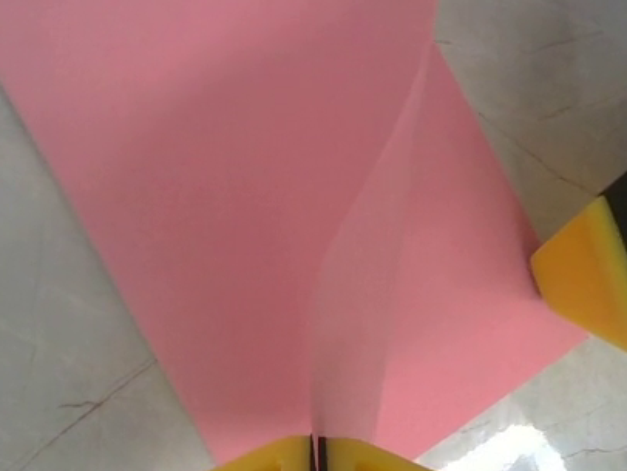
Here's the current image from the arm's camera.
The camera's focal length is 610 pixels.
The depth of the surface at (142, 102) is 0.134 m.
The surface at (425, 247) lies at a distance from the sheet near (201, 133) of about 0.059 m.
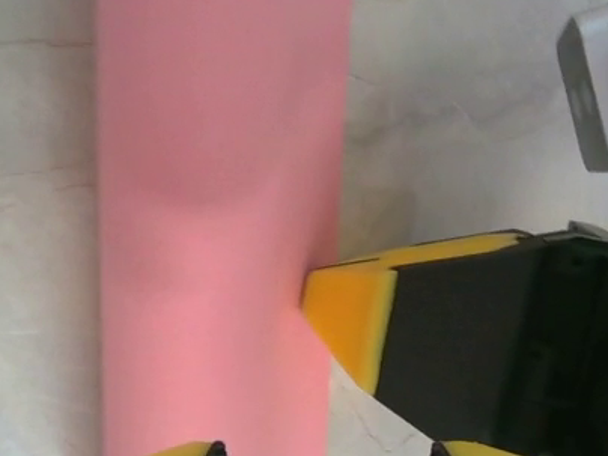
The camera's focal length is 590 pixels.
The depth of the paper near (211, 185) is 0.157 m.
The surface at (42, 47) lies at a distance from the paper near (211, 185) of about 0.050 m.
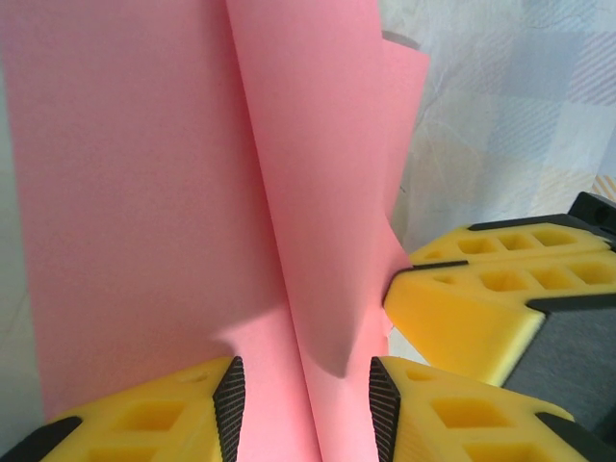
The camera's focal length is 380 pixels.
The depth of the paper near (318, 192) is 0.078 m.
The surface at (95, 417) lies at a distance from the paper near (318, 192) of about 0.057 m.
